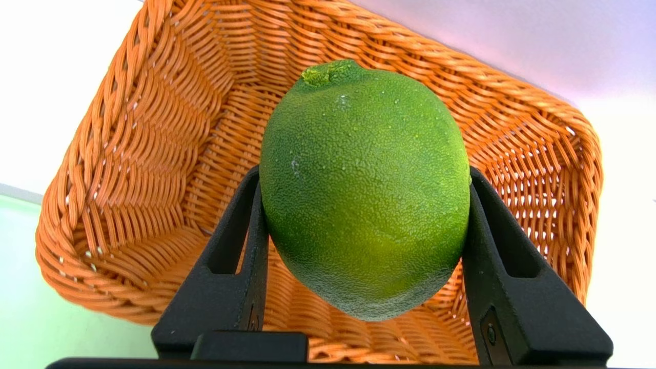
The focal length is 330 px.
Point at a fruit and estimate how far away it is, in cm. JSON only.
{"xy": [365, 162], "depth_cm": 8.4}
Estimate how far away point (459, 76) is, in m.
0.213
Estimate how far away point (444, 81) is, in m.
0.218
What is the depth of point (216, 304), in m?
0.073
